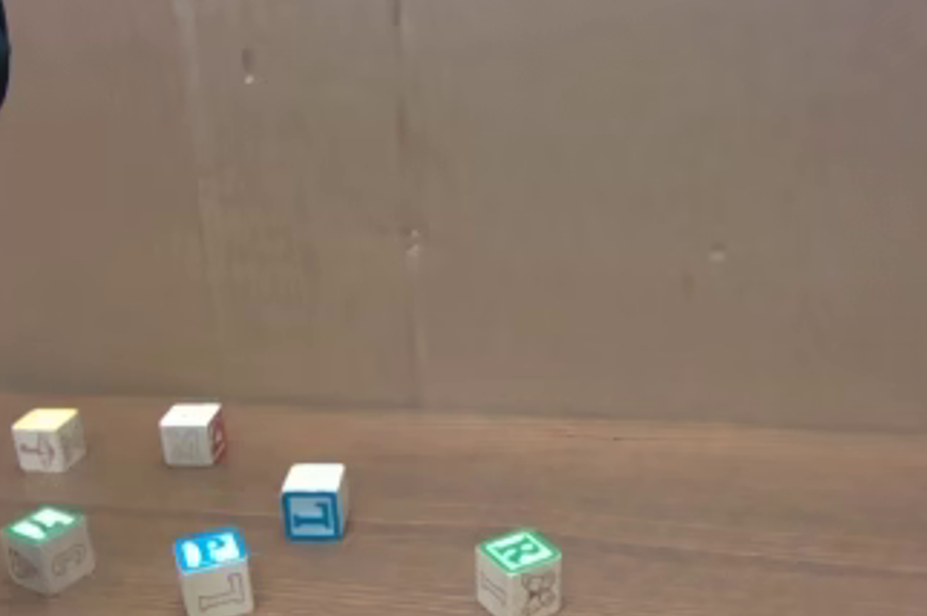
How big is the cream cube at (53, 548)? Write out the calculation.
Real size ≈ 4.2 cm
Opposite edges: (9, 570), (87, 532)
Apparent size = √((87 − 9)² + (570 − 532)²) = 87 px
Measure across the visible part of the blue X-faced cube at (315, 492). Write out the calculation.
Real size ≈ 3.9 cm
Opposite edges: (315, 464), (315, 539)
Apparent size = 539 − 464 = 75 px
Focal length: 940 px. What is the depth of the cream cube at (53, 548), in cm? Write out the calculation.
Distance from the camera = focal length × real size / apparent size = 940 × 4.2 / 87 = 45.4 cm
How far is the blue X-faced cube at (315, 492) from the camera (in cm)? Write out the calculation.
Distance from the camera = focal length × real size / apparent size = 940 × 3.9 / 75 = 48.9 cm
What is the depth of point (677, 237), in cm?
57.0
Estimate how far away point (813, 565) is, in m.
0.461
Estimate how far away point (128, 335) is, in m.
0.678
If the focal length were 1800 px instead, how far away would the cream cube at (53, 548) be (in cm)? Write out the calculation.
Distance from the camera = focal length × real size / apparent size = 1800 × 4.2 / 87 = 86.9 cm
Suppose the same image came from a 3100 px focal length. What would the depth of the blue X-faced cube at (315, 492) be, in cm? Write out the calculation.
Distance from the camera = focal length × real size / apparent size = 3100 × 3.9 / 75 = 161.2 cm
